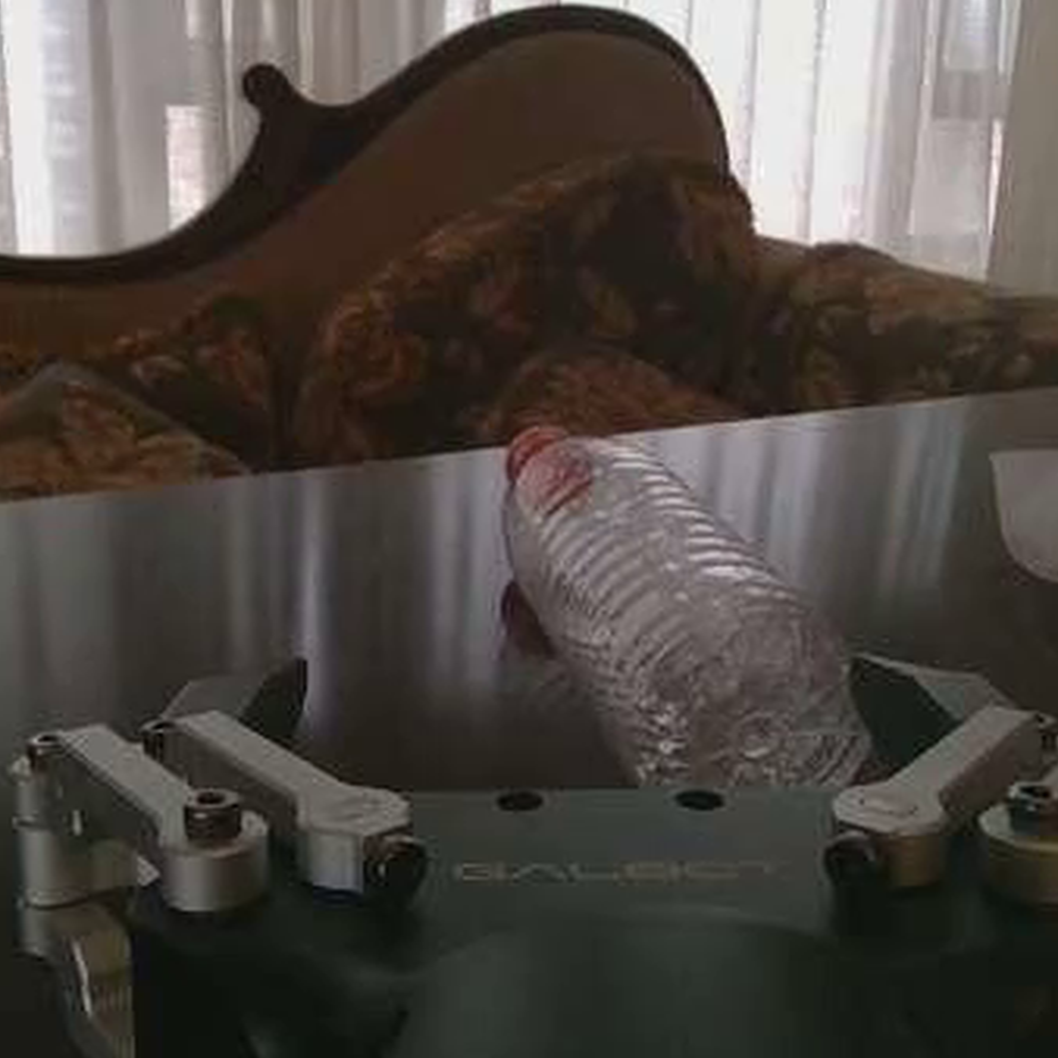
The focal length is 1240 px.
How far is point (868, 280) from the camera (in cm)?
170.3
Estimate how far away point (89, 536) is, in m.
0.47
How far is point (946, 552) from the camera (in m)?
0.50
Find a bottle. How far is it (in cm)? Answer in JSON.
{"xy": [712, 668], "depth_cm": 29.2}
